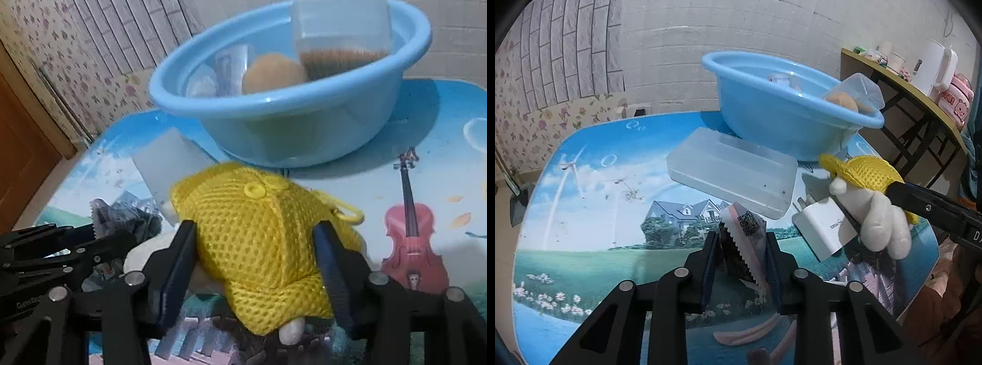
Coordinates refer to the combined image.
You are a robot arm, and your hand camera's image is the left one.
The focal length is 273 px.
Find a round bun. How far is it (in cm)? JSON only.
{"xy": [273, 73], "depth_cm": 15.6}
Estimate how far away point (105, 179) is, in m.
0.320
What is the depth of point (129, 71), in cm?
103.4
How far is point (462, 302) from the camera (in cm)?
5.6
